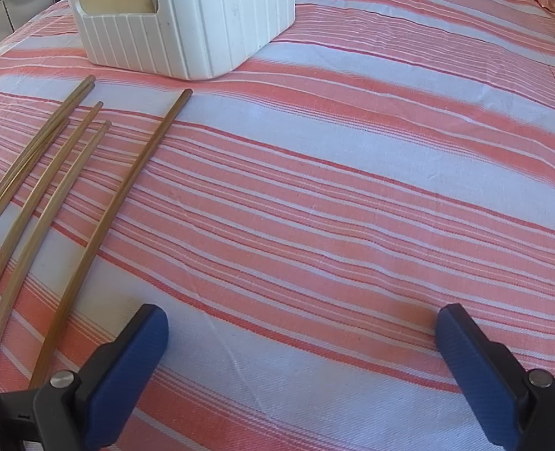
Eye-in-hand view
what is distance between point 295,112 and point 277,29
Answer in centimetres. A straight line from point 295,112 to point 277,29 would be 9.9 centimetres long.
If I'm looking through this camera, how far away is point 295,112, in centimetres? Point 295,112 lies at roughly 17.3 centimetres from the camera.
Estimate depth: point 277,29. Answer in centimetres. The camera sees point 277,29 at a depth of 22.4 centimetres.
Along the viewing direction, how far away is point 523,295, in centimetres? Point 523,295 sits 10.7 centimetres from the camera.
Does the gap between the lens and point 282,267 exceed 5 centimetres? yes
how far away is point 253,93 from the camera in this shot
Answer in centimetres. Relative to the camera, point 253,93 sits at a depth of 18.5 centimetres.
